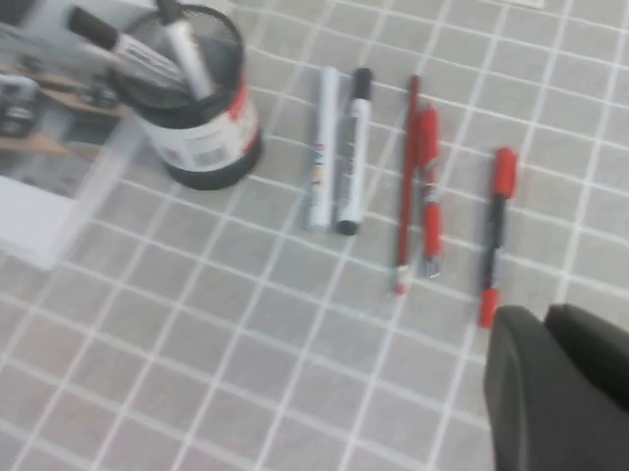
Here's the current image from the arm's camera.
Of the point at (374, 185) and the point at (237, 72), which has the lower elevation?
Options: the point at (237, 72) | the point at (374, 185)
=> the point at (374, 185)
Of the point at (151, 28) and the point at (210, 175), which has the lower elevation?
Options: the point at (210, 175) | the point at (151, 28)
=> the point at (210, 175)
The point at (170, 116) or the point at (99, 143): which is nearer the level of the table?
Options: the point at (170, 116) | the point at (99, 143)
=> the point at (99, 143)
